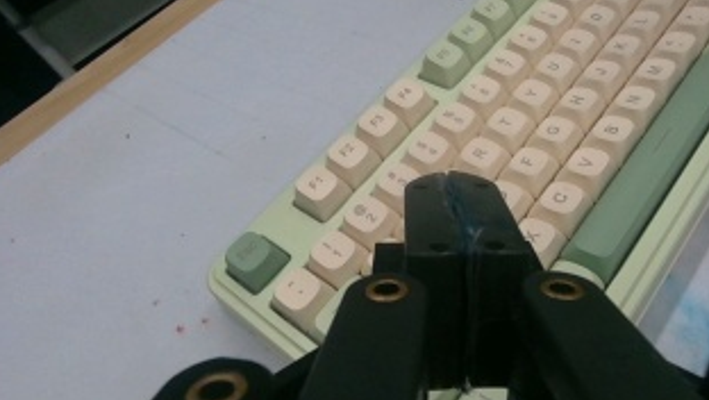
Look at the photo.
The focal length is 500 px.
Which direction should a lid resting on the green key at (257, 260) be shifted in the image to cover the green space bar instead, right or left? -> right
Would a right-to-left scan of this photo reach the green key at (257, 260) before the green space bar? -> no
